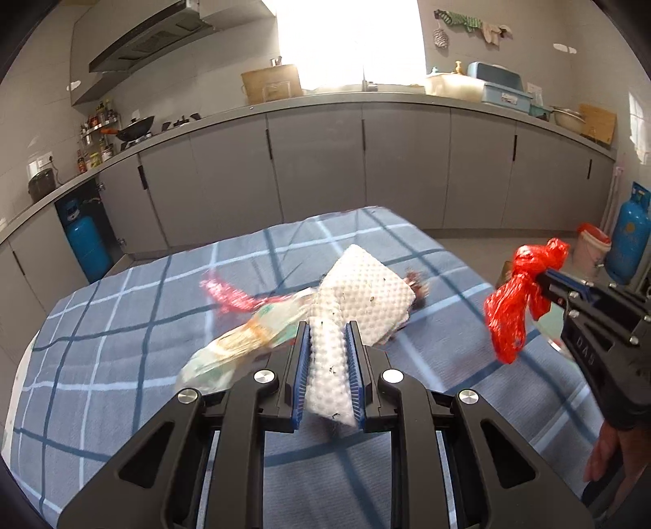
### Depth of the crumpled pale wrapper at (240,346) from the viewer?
Estimated at 20 cm.

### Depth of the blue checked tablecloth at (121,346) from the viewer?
Estimated at 26 cm.

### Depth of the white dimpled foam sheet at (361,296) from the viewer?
Estimated at 13 cm.

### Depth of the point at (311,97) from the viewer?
Estimated at 90 cm.

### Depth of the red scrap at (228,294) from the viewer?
Estimated at 27 cm.

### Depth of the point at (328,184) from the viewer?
Estimated at 115 cm.

